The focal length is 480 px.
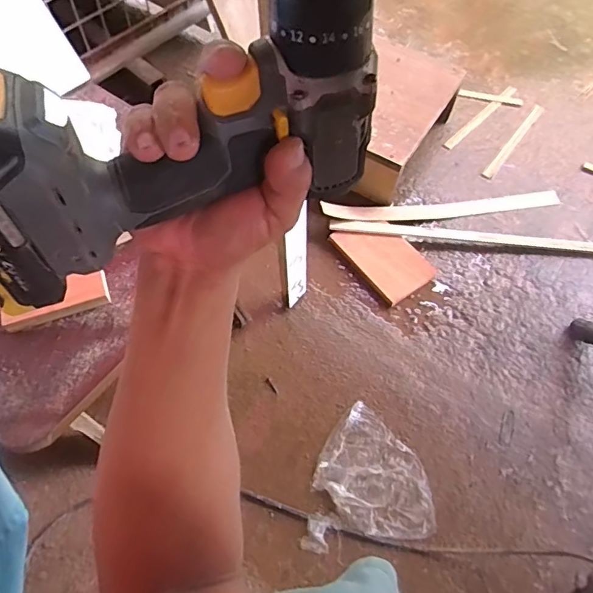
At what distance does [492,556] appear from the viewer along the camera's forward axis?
74.3 centimetres

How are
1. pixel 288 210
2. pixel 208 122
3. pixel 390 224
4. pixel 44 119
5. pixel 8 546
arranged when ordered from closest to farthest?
pixel 44 119
pixel 208 122
pixel 288 210
pixel 8 546
pixel 390 224

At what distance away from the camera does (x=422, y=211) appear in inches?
42.07

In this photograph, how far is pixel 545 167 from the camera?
1141 mm

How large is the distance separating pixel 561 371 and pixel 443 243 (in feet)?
1.104

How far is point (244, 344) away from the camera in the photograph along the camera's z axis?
91.3cm

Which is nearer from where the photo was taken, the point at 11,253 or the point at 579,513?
the point at 11,253

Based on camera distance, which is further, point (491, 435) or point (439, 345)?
point (439, 345)

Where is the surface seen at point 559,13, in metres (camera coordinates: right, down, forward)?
(0.797, -0.858, 1.466)

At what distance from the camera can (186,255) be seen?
0.933 ft

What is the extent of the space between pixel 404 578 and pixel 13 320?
66.2 cm

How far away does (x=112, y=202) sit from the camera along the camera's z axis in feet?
0.820

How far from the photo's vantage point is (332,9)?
0.205 meters

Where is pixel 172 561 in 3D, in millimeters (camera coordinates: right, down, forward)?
(-77, 165, 303)

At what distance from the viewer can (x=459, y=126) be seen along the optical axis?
1.220 metres

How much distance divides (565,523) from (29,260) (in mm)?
867

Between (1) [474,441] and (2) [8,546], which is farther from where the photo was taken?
(1) [474,441]

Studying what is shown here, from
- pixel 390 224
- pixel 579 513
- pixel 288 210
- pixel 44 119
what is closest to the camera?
pixel 44 119

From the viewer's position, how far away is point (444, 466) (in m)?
0.814

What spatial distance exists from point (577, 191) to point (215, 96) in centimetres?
110.9

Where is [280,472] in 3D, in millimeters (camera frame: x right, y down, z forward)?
(-26, 292, 803)

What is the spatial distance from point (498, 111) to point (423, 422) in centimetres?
85.8

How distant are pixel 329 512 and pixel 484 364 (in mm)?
390
